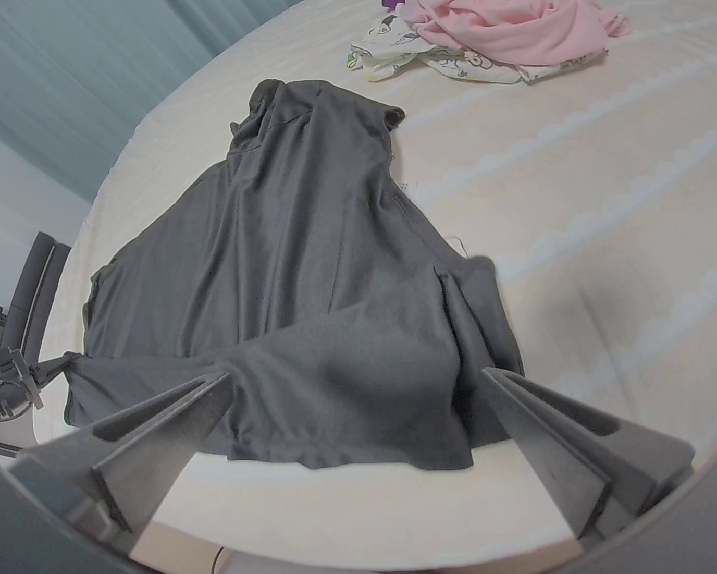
1. How far from the camera would you say the spot at pixel (271, 218) is (centimeters)? Just the number.
24.2
2. Depth-wise, how much farther is the spot at pixel (194, 97) than the spot at pixel (560, 354) (centimeters)? Just the number.
48.5
3. For my depth test, please say which of the spot at pixel (527, 149) and the spot at pixel (502, 341) is the farther object.
spot at pixel (527, 149)
4. Compute the depth of the spot at pixel (310, 264) in camera coordinates. Measure in centimeters. Just the number.
20.5
5. Please estimate how far the spot at pixel (271, 218) lies from the spot at pixel (560, 354). Measure in centimeters. Just the number.
24.6
6. How distant is the spot at pixel (502, 341) from the spot at pixel (350, 412) (centimeters)? Just the number.
8.7
7. Give me the direct distance from the spot at pixel (310, 264) to the spot at pixel (194, 97). Measure in centimeters. Just the number.
82.4
